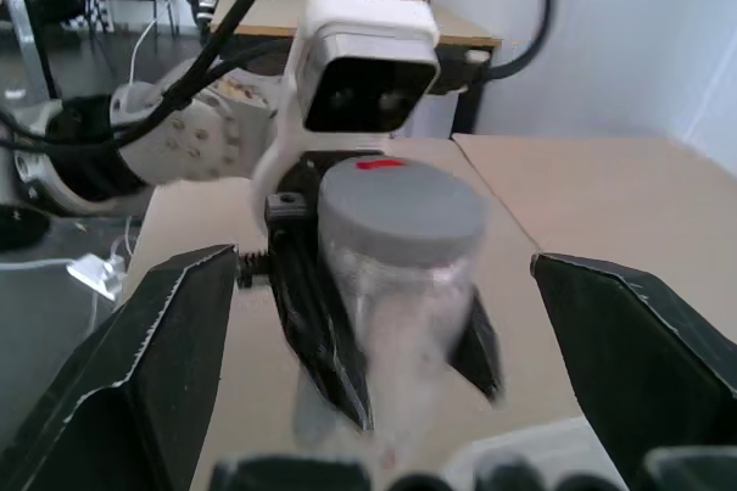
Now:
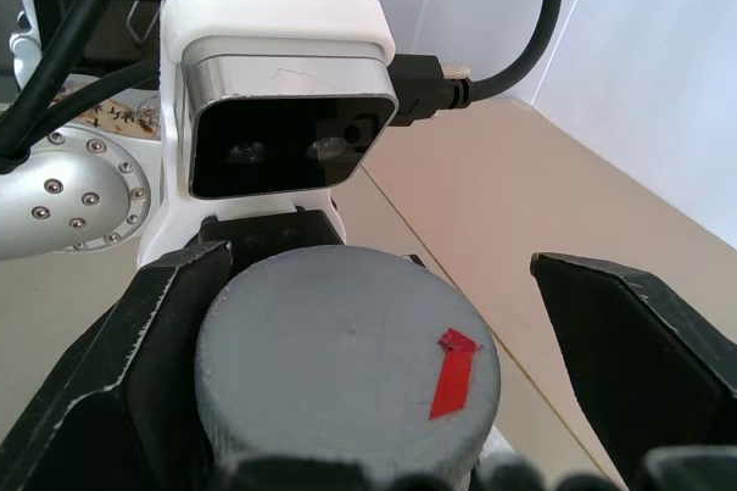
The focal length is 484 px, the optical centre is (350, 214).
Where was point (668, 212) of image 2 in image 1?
out of view
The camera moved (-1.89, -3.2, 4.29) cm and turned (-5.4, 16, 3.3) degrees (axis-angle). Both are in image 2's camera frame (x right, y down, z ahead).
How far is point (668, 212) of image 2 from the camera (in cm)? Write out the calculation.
Match in image 1: out of view, so can't triangulate
Estimated depth ≈ 65.2 cm
